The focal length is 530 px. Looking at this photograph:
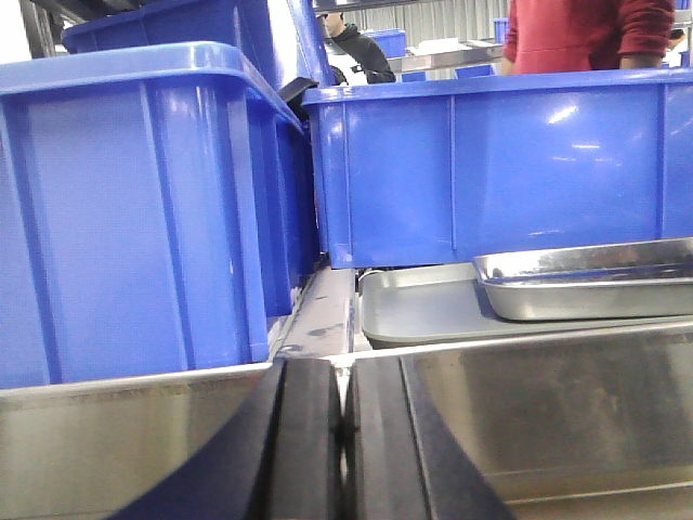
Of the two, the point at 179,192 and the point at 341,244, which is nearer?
the point at 179,192

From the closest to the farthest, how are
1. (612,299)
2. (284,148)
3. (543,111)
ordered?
(612,299) → (284,148) → (543,111)

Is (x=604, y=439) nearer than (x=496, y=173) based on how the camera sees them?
Yes

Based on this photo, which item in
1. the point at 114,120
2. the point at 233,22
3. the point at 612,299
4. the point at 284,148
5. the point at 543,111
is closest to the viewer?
the point at 114,120

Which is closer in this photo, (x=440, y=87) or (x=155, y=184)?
(x=155, y=184)

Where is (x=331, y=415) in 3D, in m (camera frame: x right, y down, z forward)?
(0.000, 0.030, 0.090)

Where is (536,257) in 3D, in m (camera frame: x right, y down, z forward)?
(0.186, 0.019, 0.491)

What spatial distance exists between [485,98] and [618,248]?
7.26 inches

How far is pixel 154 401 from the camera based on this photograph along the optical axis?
255 mm

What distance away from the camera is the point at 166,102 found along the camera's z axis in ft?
0.83

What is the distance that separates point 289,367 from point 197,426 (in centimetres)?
17.6

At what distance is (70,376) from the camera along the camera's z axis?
274 mm

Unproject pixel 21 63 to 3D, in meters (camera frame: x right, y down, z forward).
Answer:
(-0.144, -0.080, 0.249)

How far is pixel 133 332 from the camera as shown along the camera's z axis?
0.27 meters

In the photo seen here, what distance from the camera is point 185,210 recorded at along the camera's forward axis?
0.26 m

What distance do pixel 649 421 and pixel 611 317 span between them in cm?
9.4

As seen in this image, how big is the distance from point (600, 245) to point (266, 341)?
353 mm

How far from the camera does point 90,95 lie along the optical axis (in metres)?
0.25

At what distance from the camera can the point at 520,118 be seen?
510 millimetres

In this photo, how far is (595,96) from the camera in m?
0.51

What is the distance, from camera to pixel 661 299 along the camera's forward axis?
12.94 inches

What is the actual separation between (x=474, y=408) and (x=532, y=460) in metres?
0.04

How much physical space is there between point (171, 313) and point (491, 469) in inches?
6.78
